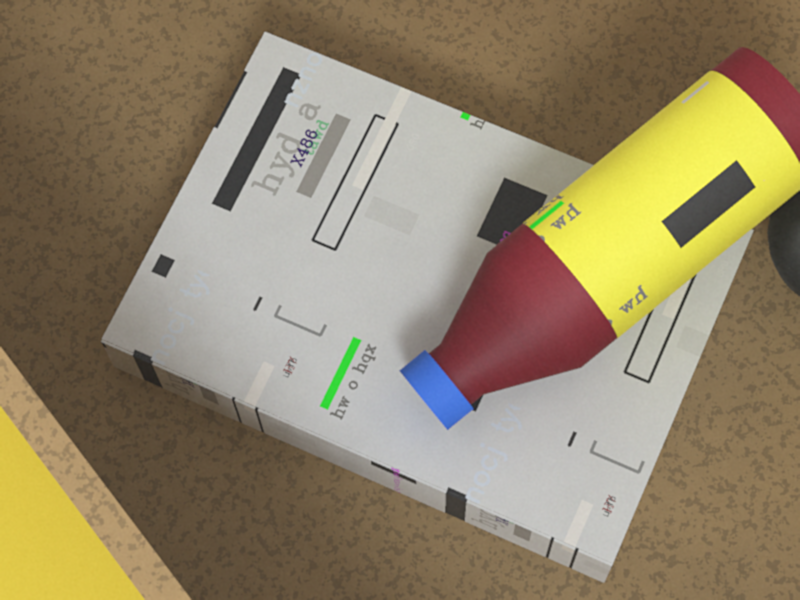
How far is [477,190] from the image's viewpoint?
0.788 meters

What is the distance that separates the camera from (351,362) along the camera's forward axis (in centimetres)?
76.4

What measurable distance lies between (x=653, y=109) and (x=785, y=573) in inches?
8.33

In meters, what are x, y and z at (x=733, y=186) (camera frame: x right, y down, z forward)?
(0.126, -0.043, 0.715)

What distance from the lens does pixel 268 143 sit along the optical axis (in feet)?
2.613

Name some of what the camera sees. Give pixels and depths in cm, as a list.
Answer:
- bottle (621, 237): 71.2 cm

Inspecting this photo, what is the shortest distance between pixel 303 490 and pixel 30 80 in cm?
22.6

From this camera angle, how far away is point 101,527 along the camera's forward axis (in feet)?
1.996

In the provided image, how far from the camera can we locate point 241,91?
80.5 centimetres

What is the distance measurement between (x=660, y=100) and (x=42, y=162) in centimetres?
27.4

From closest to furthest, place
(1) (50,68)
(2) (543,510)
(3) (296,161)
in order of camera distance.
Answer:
(2) (543,510) → (3) (296,161) → (1) (50,68)

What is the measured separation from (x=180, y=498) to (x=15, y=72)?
0.693 feet

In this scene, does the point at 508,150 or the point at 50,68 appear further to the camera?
the point at 50,68

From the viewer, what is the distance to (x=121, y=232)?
822 mm

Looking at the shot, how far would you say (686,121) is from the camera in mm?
721

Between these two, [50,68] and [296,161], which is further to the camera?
[50,68]

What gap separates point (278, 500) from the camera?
0.781 metres

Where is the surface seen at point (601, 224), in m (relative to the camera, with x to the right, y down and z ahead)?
(0.076, -0.028, 0.714)
